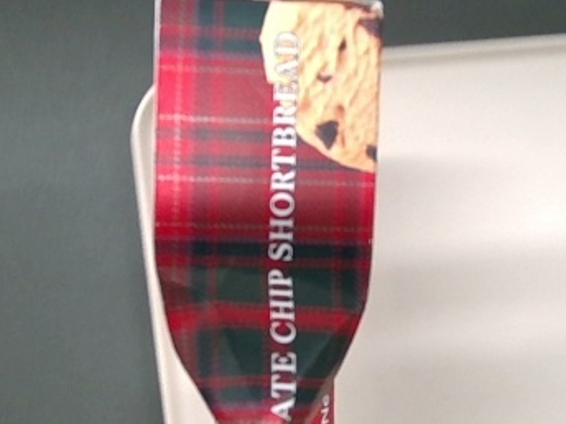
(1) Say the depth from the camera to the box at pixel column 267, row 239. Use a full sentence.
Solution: The box at pixel column 267, row 239 is at a depth of 10.7 cm.
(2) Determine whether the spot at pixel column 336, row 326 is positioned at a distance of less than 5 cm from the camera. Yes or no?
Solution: No.
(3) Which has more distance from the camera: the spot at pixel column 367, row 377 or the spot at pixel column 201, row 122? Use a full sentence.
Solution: Between the spot at pixel column 201, row 122 and the spot at pixel column 367, row 377, the more distant from the lens is the spot at pixel column 367, row 377.
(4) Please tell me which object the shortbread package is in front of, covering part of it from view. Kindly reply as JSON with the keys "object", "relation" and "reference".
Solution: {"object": "shortbread package", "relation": "in front of", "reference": "white tray"}
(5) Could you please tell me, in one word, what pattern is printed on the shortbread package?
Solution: Tartan
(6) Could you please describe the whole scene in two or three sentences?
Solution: A red and dark green tartan package of chip shortbread, with a picture of a chocolate chip biscuit on it, fills the middle of the view. Behind it is a white, tray-like object with a rounded corner. A plain dark grey-green surface is visible on the left.
